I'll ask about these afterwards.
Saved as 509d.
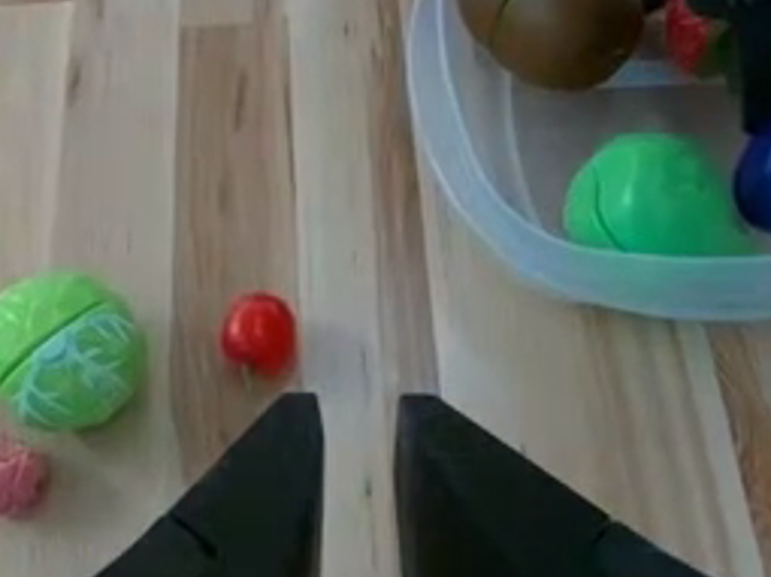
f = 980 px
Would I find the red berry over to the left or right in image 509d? left
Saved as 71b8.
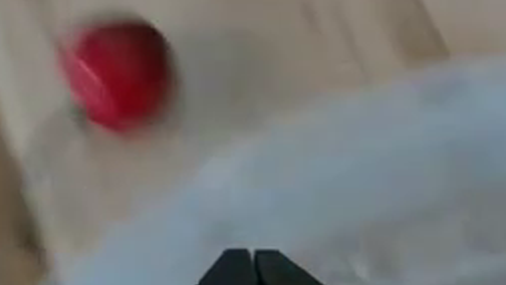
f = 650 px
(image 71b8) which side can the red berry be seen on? left
